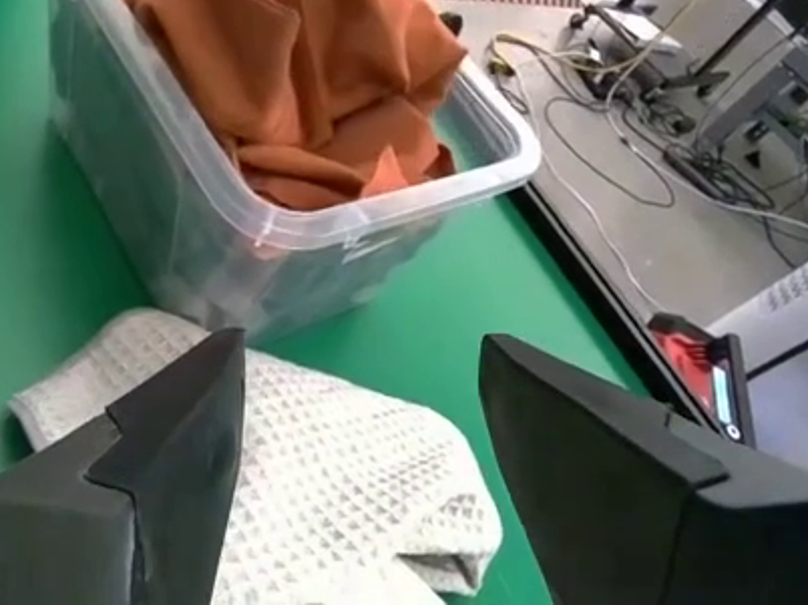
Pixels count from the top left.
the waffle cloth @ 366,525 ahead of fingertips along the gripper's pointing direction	0.099 meters.
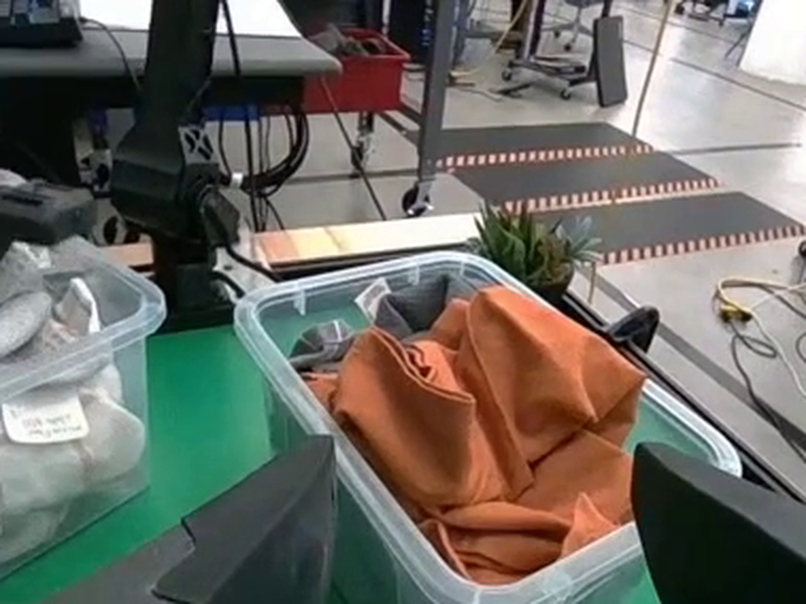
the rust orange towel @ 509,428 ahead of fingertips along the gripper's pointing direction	0.245 meters.
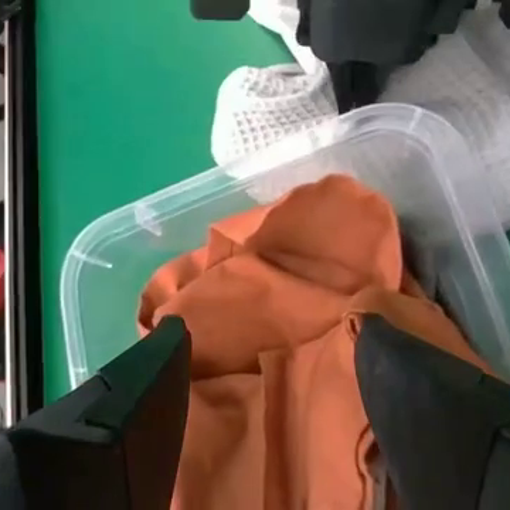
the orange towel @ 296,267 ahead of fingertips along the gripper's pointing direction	0.108 meters.
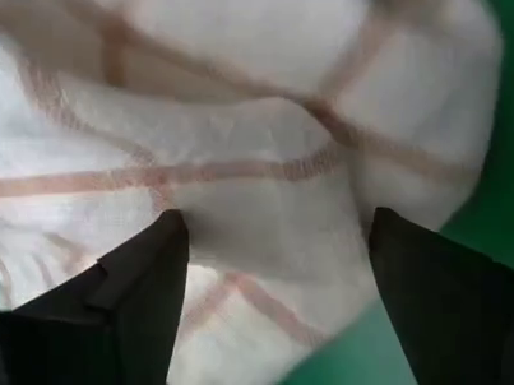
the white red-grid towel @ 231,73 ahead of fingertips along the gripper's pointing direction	0.026 meters.
